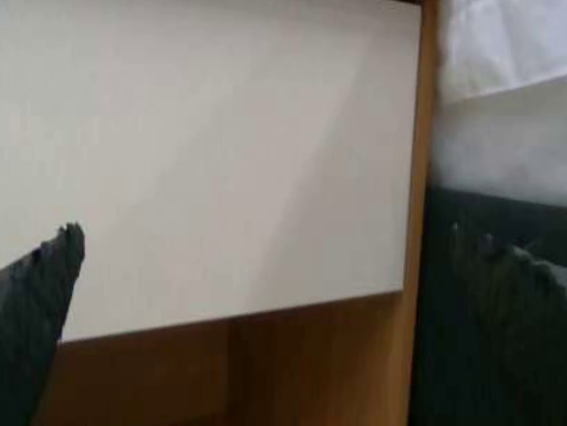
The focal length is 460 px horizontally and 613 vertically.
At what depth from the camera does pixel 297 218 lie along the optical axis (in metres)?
0.29

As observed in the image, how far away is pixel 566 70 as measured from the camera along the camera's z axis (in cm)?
24.2

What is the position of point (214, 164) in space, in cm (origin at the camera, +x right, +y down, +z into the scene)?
(-4.0, -2.0, 25.9)

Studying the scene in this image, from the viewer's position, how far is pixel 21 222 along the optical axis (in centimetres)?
20.9

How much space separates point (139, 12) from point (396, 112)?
18.1cm

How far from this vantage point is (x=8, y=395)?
80mm

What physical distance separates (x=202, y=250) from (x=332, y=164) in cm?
9.7

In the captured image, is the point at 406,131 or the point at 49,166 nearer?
the point at 49,166

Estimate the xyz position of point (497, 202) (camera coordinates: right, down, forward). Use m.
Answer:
(0.138, -0.005, 0.314)

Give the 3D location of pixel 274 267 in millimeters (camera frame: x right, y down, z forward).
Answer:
(-7, 26, 292)

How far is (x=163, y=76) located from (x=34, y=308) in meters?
0.16

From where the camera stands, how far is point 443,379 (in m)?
0.35

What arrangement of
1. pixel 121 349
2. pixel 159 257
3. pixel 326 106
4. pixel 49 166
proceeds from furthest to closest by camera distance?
pixel 121 349, pixel 326 106, pixel 159 257, pixel 49 166

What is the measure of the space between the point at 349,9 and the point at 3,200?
21.2cm

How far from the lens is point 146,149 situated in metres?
0.24

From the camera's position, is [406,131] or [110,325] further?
[406,131]

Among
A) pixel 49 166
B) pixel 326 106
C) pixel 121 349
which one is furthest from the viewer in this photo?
pixel 121 349

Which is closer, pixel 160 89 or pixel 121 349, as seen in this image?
pixel 160 89

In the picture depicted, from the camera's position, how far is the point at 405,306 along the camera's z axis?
0.36 meters

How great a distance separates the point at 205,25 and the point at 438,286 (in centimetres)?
22.0

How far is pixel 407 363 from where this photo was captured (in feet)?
1.19

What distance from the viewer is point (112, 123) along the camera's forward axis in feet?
0.74

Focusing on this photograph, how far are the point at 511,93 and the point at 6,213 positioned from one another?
0.901 feet
